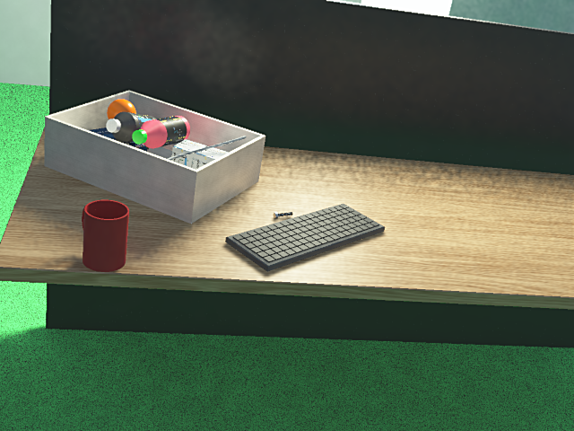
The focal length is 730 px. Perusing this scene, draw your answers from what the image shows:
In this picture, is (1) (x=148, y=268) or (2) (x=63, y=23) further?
(2) (x=63, y=23)

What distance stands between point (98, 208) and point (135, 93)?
59.4 centimetres

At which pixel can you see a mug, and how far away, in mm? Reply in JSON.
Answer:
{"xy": [105, 235], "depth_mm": 1282}

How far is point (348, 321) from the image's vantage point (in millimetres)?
2544

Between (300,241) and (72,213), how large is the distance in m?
0.47

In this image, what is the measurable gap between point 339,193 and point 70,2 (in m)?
0.87

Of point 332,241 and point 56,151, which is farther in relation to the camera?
point 56,151

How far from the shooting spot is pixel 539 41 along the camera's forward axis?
7.117 feet

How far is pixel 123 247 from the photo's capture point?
4.326 feet

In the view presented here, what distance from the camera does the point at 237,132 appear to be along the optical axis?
5.745 ft

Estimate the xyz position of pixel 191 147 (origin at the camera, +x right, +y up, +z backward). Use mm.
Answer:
(-220, 156, -1675)

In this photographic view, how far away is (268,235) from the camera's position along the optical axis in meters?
1.50

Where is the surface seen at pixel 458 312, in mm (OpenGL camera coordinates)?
(614, -344, -2602)

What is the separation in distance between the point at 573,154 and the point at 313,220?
1.19 m

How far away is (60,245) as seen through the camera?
1372 millimetres

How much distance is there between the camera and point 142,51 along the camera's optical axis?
2002 mm

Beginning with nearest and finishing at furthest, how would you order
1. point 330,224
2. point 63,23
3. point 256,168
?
point 330,224
point 256,168
point 63,23

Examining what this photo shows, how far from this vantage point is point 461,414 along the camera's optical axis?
2320mm
